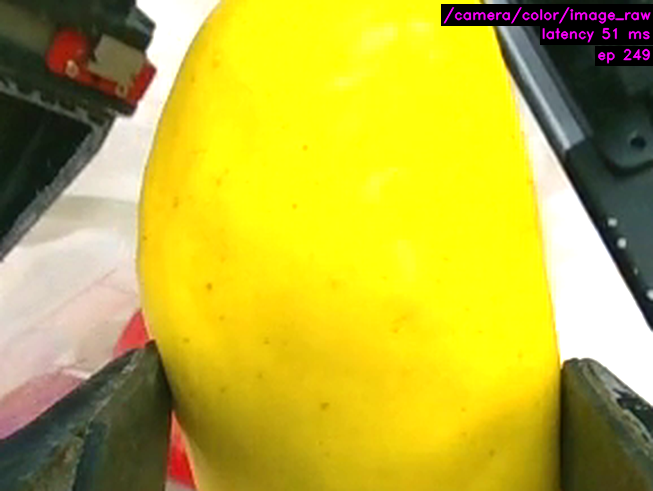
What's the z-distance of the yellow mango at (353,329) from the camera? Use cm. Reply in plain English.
Looks like 12.7cm.
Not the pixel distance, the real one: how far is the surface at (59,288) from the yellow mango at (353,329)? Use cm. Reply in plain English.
The distance is about 31.3cm.
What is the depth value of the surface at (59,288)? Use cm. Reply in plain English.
Approximately 41.8cm.
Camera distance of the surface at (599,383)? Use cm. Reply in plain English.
Maybe 12.8cm.
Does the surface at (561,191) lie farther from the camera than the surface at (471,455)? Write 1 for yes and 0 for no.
1
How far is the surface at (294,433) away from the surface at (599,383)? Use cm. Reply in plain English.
Looks like 4.2cm.
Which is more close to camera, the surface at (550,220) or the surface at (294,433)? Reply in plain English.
The surface at (294,433) is closer.
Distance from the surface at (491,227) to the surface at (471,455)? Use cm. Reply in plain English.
Estimated: 3.2cm.
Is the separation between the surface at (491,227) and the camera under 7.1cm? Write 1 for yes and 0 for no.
0
